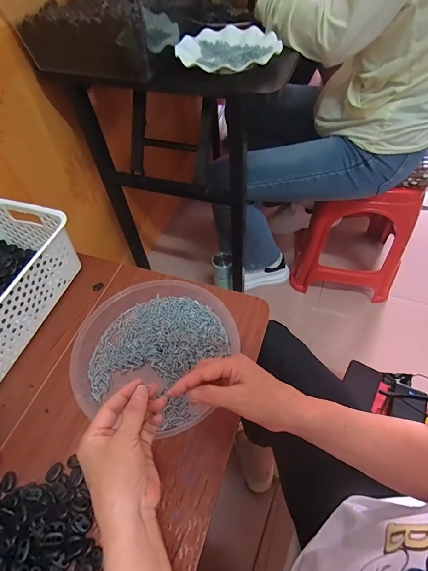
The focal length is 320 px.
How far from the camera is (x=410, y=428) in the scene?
13.66 inches

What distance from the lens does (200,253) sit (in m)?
1.30

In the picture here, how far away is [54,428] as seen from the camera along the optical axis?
1.460 ft

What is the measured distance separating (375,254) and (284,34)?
36.45 inches

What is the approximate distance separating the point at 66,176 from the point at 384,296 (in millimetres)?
1050

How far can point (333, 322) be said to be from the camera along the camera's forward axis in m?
1.13

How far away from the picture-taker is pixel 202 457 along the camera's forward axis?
0.44 meters

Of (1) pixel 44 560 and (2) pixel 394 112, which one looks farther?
(2) pixel 394 112

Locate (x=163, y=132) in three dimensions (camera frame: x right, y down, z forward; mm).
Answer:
(-168, -506, 1073)

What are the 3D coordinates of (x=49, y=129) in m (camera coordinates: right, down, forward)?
(-0.371, -0.351, 0.732)

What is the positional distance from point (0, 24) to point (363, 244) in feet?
4.14

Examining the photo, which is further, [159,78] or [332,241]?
[332,241]

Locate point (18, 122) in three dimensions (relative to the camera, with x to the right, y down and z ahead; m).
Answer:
(-0.395, -0.329, 0.657)

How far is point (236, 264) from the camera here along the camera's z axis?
0.95 metres

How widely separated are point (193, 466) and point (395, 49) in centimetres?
81.8

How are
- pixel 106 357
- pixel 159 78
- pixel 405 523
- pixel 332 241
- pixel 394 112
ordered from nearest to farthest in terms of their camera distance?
pixel 405 523 → pixel 106 357 → pixel 159 78 → pixel 394 112 → pixel 332 241

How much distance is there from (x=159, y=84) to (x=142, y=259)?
577 millimetres

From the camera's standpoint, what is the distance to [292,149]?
0.80m

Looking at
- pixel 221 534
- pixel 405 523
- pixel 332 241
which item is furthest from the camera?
pixel 332 241

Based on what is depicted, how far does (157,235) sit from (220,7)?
774 mm

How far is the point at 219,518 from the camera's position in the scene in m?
0.80

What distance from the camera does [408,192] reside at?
0.84 meters

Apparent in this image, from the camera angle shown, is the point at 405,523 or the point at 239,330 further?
the point at 239,330
